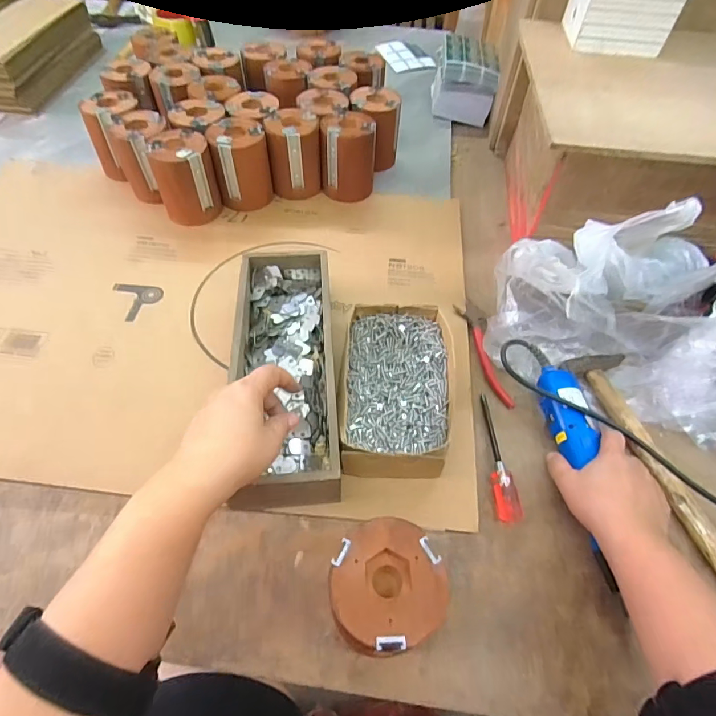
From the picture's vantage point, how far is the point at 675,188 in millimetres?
474

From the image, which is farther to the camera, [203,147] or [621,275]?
[203,147]

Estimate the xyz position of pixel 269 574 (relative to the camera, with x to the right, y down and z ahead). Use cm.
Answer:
(-7.7, 18.9, 38.4)

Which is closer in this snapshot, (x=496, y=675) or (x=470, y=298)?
(x=496, y=675)

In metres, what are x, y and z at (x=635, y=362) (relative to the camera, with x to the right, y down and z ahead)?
(0.332, 0.006, 0.525)

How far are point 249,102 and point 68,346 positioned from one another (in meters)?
0.424

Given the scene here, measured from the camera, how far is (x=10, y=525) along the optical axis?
0.401m

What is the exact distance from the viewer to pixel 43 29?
2.467 feet

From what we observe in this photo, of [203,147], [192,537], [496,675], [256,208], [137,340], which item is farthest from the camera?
[256,208]

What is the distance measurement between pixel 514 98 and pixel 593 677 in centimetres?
75.9

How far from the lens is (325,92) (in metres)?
0.667

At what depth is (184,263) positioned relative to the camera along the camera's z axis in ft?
1.924

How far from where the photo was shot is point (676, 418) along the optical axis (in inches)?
18.02

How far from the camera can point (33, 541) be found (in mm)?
393

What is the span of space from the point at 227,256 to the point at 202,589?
15.94 inches

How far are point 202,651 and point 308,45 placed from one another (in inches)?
34.36

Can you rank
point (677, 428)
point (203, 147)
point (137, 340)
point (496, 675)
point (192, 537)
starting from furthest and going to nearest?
point (203, 147), point (137, 340), point (677, 428), point (496, 675), point (192, 537)

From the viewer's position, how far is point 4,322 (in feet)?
1.687

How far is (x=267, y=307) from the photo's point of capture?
0.496 metres

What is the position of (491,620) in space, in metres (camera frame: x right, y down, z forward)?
(0.110, 0.218, 0.365)

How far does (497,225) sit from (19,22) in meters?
0.866

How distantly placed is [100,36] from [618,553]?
124.5 centimetres

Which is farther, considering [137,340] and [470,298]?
[470,298]
